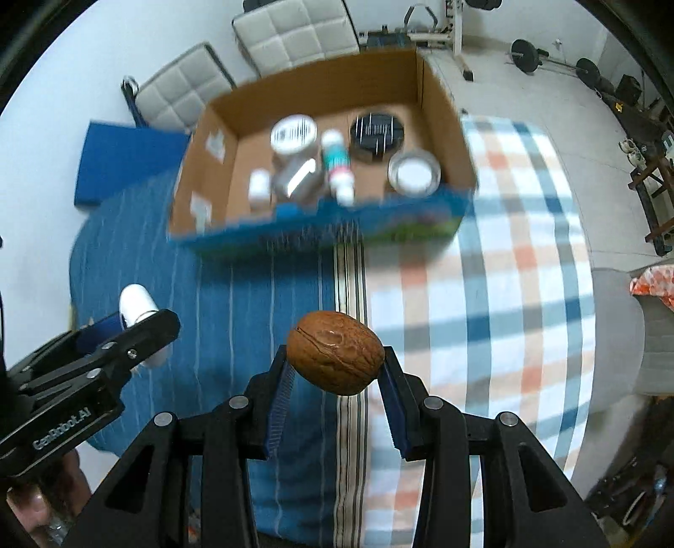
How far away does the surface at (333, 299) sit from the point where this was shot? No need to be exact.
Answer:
Approximately 31 cm.
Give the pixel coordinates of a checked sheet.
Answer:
(506, 261)
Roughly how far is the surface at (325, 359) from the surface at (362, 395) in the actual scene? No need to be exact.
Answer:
My estimate is 21 cm.
